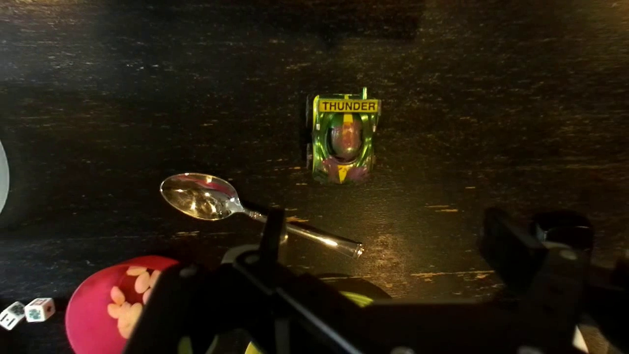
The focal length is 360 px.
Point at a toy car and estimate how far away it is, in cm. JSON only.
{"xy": [346, 113], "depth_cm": 28.8}
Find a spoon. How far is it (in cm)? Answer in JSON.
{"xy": [202, 194], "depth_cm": 31.9}
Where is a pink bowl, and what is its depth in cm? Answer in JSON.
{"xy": [95, 337], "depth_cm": 33.9}
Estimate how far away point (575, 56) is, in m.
0.33
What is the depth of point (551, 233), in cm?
34.2
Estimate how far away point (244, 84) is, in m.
0.32
